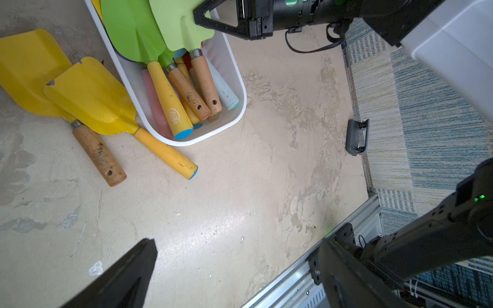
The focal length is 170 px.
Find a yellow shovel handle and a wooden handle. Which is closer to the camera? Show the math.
Yellow shovel handle: pixel (167, 153), depth ≈ 25.6 cm
Wooden handle: pixel (89, 140), depth ≈ 21.1 cm
Compare the depths: 21.1 < 25.6
Closer: wooden handle
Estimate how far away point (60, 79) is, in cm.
20.4
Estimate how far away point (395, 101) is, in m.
0.54
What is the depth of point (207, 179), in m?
0.31
